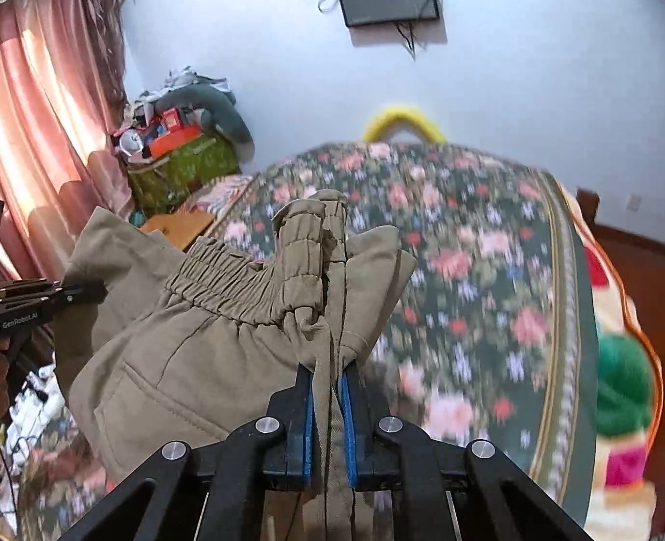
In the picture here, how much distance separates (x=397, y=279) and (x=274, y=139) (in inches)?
64.17

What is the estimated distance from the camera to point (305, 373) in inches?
4.07

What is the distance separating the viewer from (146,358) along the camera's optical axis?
0.153 meters

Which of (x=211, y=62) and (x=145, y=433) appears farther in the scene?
(x=211, y=62)

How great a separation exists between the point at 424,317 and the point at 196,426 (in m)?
0.289

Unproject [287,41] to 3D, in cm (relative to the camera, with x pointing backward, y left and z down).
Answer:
(-112.8, 20.2, -111.3)

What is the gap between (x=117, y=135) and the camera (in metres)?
1.369

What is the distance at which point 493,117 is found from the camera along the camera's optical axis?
1.053 meters

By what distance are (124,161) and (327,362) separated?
1.984 m

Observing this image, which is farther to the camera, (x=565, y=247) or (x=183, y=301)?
(x=565, y=247)

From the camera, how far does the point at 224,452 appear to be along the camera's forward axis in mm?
60

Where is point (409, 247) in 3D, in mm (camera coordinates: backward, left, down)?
(-448, -118, -36)

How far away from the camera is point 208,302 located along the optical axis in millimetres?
184

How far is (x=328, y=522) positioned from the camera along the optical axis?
0.241ft

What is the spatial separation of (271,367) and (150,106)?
6.131 ft

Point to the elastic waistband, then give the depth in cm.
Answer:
(235, 283), 19.1 cm

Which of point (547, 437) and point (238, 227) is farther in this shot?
point (238, 227)

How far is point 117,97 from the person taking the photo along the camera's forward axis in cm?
134.5
